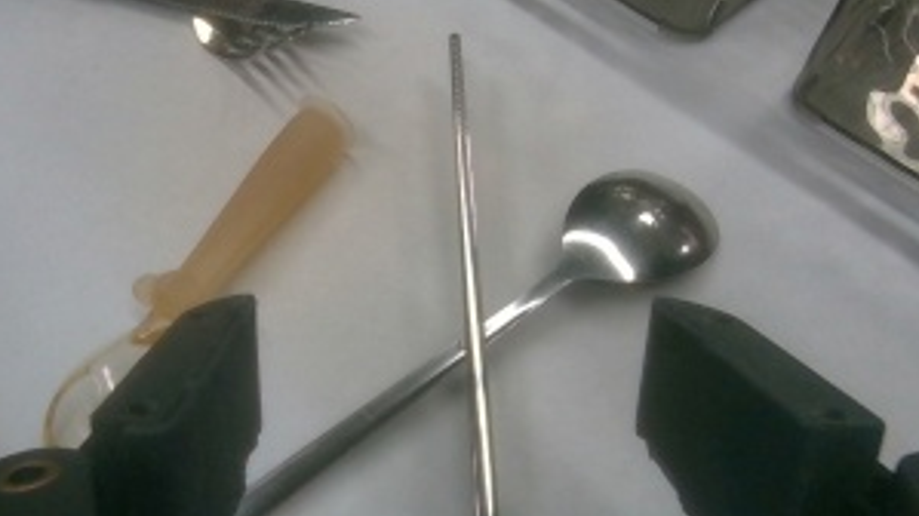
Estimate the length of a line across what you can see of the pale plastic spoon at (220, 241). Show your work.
Real size ≈ 12.0 cm
Endpoints: (43, 431), (339, 115)
Apparent size = √((339 − 43)² + (431 − 115)²) = 433 px
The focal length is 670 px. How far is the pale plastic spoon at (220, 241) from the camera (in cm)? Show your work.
Depth = focal length × real size / apparent size = 670 × 12.0 / 433 = 18.6 cm
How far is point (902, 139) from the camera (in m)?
0.18
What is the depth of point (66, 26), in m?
0.26
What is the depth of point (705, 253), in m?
0.18
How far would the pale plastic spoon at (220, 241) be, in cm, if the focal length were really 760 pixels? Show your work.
Depth = focal length × real size / apparent size = 760 × 12.0 / 433 = 21.1 cm
